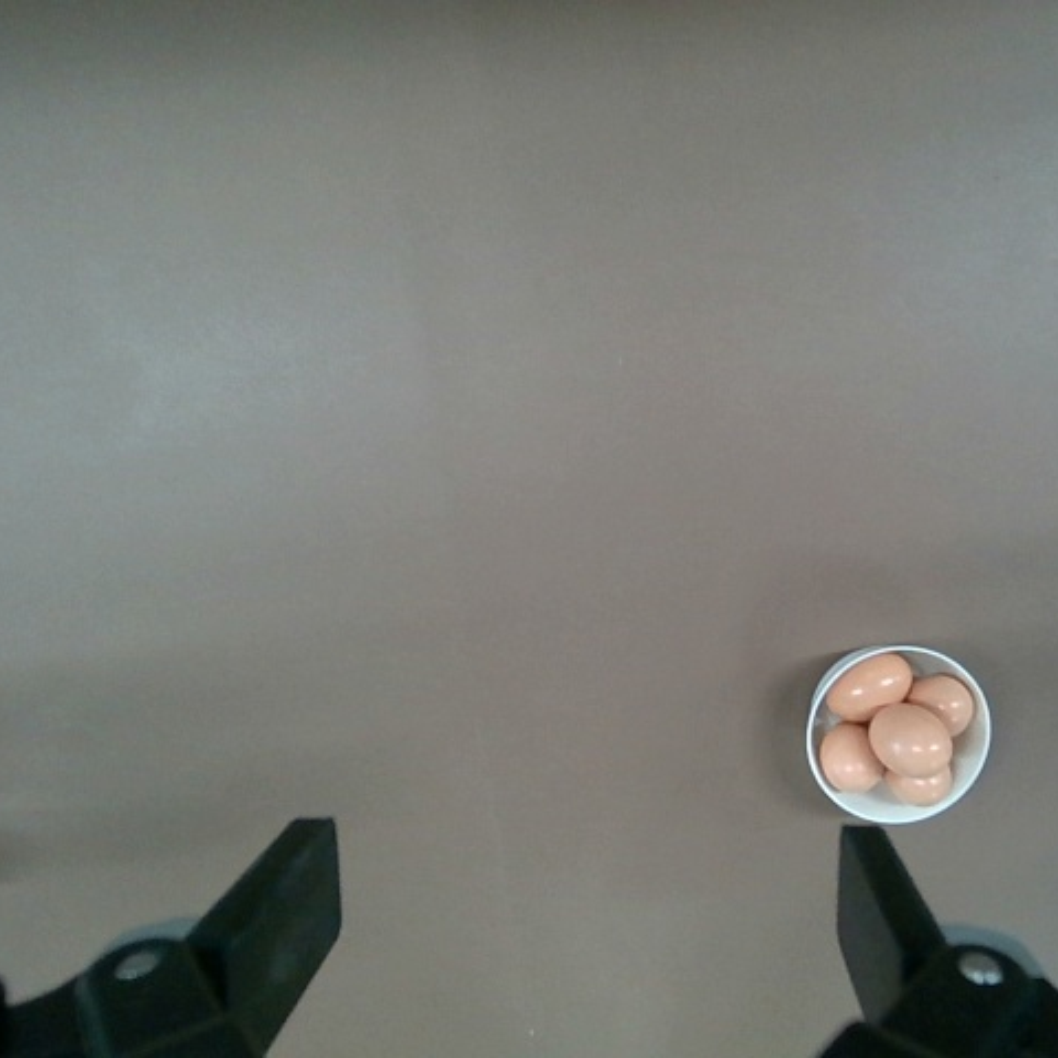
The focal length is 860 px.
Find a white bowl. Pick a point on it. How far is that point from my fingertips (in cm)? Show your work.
Where the fingertips would meet: pixel (597, 843), depth ≈ 16.4 cm
White bowl: pixel (876, 805), depth ≈ 55.3 cm
Forward = object depth - fingertip depth = 55.3 - 16.4 = 38.9 cm
Right of the fingertips ≈ 15.5 cm
Down from the fingertips ≈ 11.8 cm
Straight-line distance = √(forward² + right² + down²) = √(38.9² + 15.5² + 11.8²) = 43.5 cm
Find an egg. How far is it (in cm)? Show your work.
Position in the image: (871, 684)
Edges: (829, 708), (908, 668)
Size in pixels = √((908 - 829)² + (708 - 668)²) = 89 px
Actual size ≈ 5.8 cm
Distance from the camera = focal length · actual size / size in pixels = 860 · 5.8 / 89 = 56.0 cm
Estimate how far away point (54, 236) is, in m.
0.532
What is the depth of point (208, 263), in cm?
53.6
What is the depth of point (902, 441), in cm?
56.2
